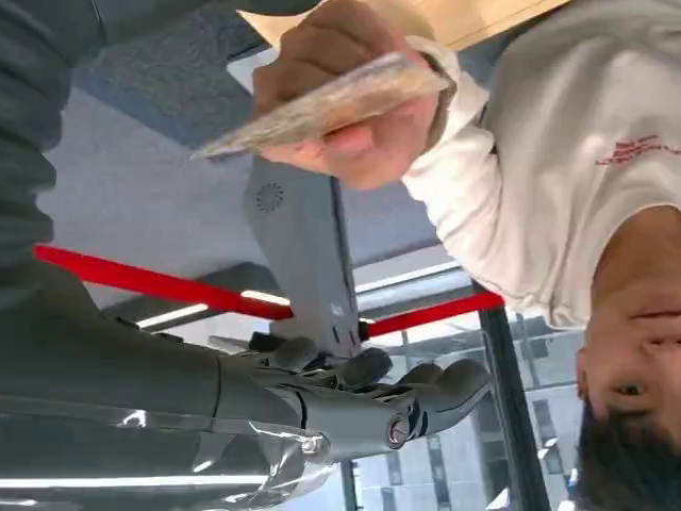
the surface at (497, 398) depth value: 11 feet
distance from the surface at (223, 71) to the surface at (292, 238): 2 feet
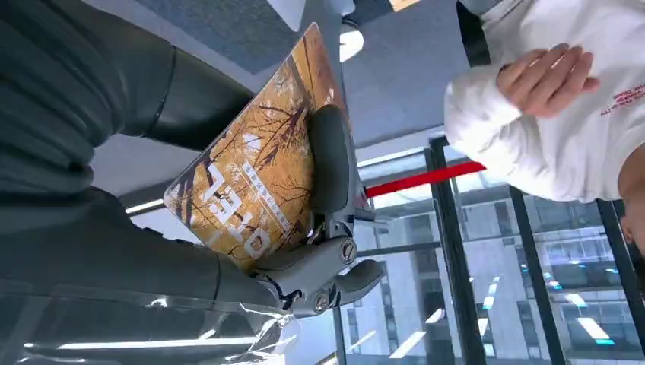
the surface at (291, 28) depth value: 5 feet
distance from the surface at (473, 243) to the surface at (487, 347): 3 feet
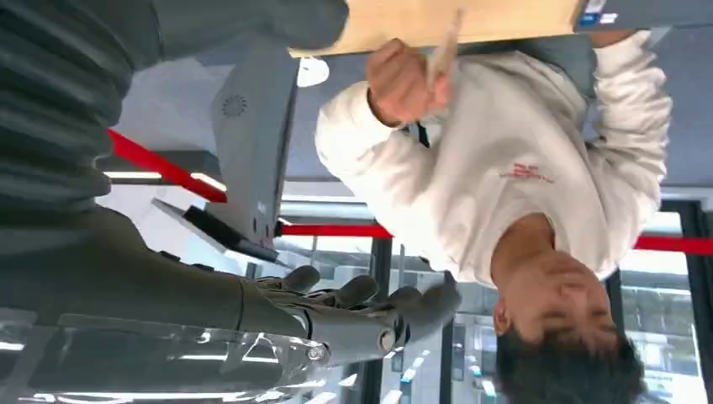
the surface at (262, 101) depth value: 4 feet
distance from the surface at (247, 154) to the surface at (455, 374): 9 feet
